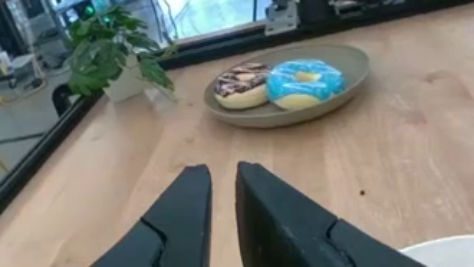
With respect to the fingers, the blue-iced donut is located on the right.
Only counting the approach direction, the blue-iced donut is forward of the fingertip plane by 37 cm.
